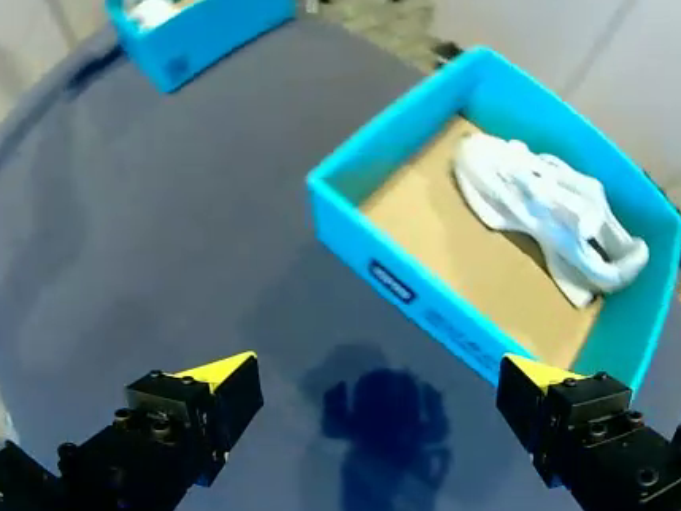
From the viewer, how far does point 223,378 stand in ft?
0.311

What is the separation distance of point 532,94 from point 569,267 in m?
0.227

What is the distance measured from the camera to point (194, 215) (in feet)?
1.389

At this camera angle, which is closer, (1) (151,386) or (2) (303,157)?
(1) (151,386)

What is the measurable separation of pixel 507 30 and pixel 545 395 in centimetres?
175.5

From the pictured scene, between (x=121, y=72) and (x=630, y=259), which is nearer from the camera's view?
(x=630, y=259)

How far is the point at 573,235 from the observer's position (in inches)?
11.74

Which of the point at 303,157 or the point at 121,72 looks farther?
the point at 121,72

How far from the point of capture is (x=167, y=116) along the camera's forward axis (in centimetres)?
48.3

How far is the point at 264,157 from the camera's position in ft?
1.474

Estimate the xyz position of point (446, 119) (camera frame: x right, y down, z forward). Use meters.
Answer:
(0.153, -0.199, 0.443)

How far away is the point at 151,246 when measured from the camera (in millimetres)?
410

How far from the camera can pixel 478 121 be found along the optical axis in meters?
0.443

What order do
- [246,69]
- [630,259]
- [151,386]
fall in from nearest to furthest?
1. [151,386]
2. [630,259]
3. [246,69]

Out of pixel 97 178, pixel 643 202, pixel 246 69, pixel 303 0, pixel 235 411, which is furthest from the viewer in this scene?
pixel 303 0

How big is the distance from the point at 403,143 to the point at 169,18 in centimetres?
43.0

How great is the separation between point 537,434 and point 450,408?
30.1cm

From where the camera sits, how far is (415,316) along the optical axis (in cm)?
35.1

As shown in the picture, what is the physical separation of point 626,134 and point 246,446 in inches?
76.34

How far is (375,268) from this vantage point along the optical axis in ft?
1.051

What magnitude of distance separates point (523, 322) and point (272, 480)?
358 mm

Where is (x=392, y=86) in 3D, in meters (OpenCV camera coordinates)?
(0.080, -0.276, 0.492)

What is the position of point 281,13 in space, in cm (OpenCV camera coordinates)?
(-13.3, -47.7, 53.4)
